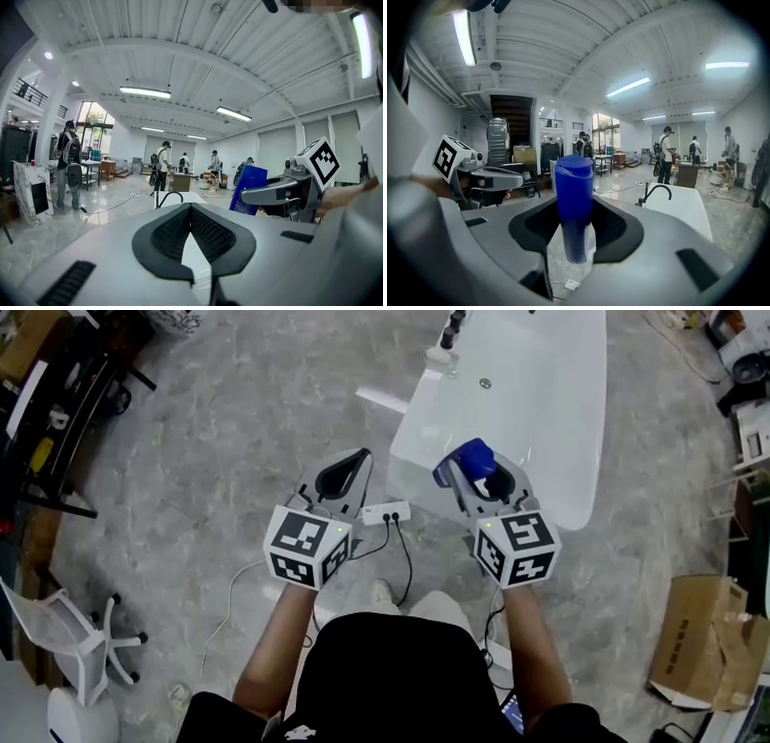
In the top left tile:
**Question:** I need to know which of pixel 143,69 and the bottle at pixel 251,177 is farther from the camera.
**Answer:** pixel 143,69

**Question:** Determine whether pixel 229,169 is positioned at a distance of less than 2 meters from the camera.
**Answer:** No

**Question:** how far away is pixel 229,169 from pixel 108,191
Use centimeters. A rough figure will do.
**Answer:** 490

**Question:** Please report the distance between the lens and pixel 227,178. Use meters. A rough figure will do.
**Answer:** 4.73

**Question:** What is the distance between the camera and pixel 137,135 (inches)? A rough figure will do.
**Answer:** 195

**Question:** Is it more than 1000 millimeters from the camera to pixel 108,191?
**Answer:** Yes

